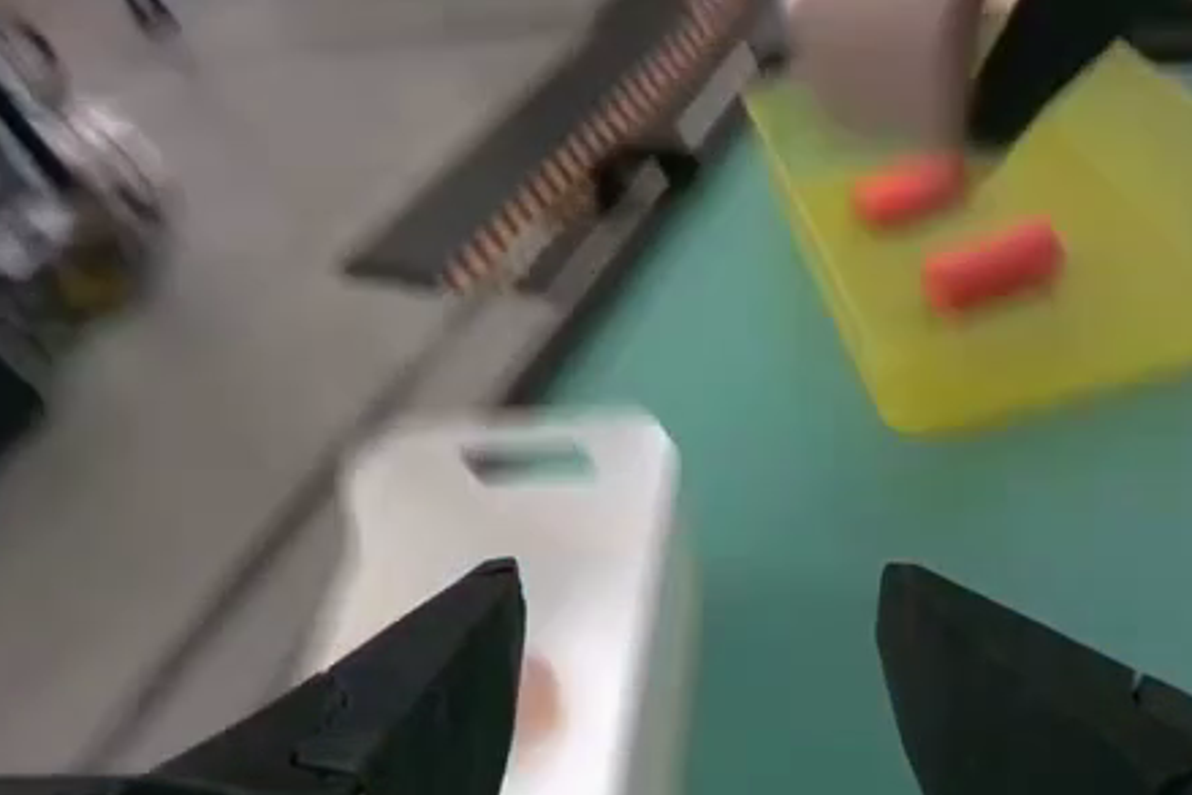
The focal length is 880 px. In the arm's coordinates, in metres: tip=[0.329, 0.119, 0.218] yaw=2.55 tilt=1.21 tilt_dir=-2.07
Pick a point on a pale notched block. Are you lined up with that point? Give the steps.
Pale notched block: pixel (891, 4)
Spot straight below the gripper: below the image
Gap right in the image: about 0.049 m
Gap up in the image: about 0.105 m
Image right, in the arm's axes = (cos(yaw), sin(yaw)) = (cos(2.55), sin(2.55)) = (-0.830, 0.558)
Image up, in the arm's axes = (-sin(yaw), cos(yaw)) = (-0.558, -0.830)
Move = gap right * image right + gap up * image up = 0.049 * (-0.830, 0.558) + 0.105 * (-0.558, -0.830) = (-0.099, -0.060) m
Target = tip + move = (0.329, 0.119) + (-0.099, -0.060) = (0.230, 0.059) m
Length of the move = sqrt((-0.099)^2 + (-0.060)^2) = 0.116 m
Lined up (within 0.02 m)? 0.116 >= 0.02, so no
